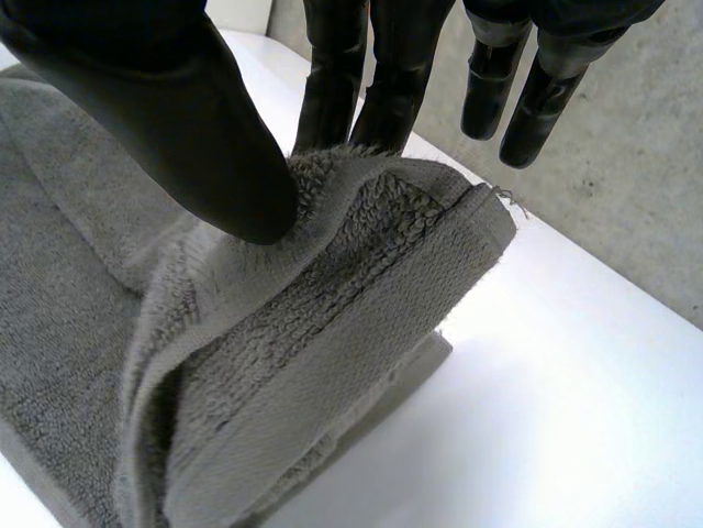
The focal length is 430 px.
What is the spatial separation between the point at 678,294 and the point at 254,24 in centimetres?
94.4

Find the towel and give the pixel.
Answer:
(331, 331)

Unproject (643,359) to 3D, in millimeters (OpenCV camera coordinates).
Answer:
(304, 102, 441)

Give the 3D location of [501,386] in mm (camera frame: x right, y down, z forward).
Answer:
(126, 103, 353)

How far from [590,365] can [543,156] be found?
0.33m

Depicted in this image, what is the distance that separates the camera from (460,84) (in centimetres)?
69.3

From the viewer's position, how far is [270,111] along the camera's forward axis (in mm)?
612

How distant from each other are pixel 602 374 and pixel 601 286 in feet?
0.56

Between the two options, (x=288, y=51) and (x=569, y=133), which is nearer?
(x=569, y=133)

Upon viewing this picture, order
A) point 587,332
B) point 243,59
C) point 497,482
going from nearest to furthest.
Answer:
point 497,482, point 587,332, point 243,59

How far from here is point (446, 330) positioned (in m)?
0.38

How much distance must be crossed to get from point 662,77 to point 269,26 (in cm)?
80.2

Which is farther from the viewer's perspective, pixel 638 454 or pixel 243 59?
pixel 243 59

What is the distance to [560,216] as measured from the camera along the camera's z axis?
2.039 feet

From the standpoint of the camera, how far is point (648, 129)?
52.6 centimetres

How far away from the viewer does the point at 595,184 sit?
58.0cm

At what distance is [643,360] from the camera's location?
1.441 ft

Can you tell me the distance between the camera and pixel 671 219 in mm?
528
